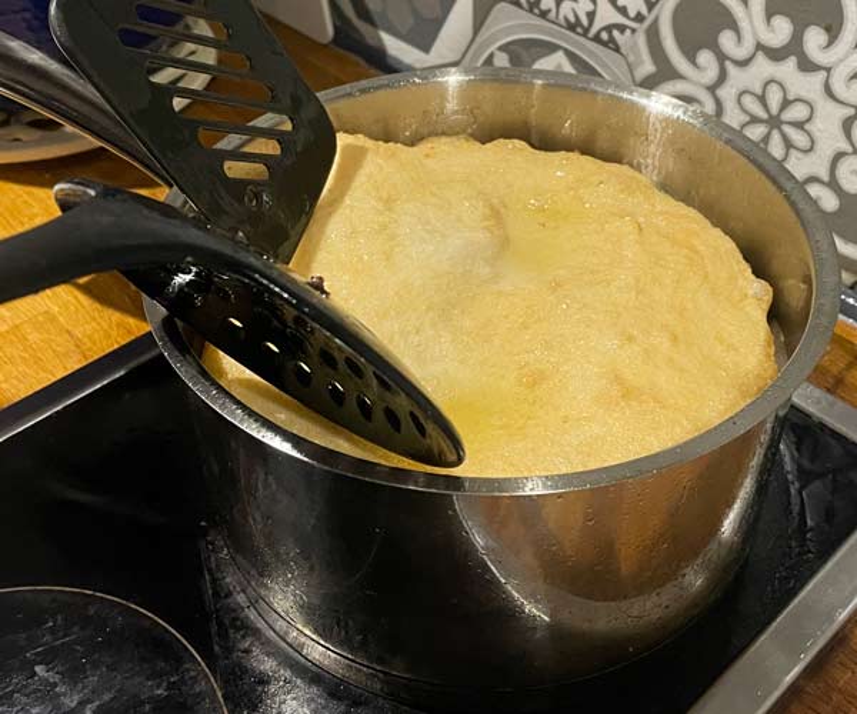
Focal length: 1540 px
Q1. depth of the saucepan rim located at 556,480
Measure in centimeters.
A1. ~47.2 centimeters

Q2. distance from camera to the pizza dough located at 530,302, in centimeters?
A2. ~55.5 centimeters

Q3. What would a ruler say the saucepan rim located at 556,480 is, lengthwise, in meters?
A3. ~0.210 meters

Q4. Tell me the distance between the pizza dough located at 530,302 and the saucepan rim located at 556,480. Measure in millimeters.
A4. ~101 millimeters

